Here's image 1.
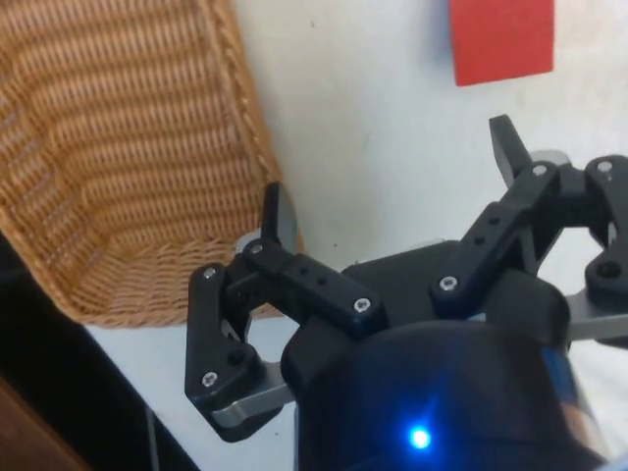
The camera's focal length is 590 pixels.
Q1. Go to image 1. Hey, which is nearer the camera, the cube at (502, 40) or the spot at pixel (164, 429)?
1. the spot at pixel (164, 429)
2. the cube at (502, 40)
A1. 2. the cube at (502, 40)

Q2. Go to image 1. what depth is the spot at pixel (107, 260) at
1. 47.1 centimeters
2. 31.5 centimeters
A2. 1. 47.1 centimeters

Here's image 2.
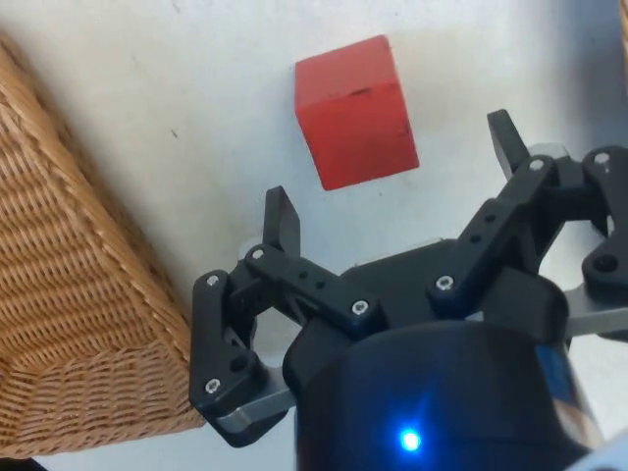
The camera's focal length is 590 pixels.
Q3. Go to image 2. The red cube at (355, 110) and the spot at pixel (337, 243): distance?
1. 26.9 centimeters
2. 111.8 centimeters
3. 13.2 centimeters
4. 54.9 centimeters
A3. 3. 13.2 centimeters

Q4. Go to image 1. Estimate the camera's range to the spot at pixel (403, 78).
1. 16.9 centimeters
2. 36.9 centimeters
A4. 2. 36.9 centimeters

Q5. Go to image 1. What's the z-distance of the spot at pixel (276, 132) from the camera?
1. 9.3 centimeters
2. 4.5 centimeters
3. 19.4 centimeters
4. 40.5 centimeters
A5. 4. 40.5 centimeters

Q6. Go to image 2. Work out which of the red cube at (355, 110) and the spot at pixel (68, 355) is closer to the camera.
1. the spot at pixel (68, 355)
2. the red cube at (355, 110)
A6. 2. the red cube at (355, 110)

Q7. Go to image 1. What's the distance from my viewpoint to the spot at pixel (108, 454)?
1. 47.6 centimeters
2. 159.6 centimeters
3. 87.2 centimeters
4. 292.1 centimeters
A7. 3. 87.2 centimeters

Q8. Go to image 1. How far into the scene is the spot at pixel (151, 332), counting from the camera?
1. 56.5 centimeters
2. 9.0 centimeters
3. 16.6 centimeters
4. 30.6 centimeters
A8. 1. 56.5 centimeters

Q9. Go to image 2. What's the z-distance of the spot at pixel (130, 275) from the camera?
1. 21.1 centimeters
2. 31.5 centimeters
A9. 2. 31.5 centimeters

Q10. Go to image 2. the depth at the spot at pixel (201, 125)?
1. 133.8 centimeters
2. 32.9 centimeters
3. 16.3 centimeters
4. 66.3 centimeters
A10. 2. 32.9 centimeters

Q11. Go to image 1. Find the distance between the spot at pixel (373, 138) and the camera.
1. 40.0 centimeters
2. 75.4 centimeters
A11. 1. 40.0 centimeters

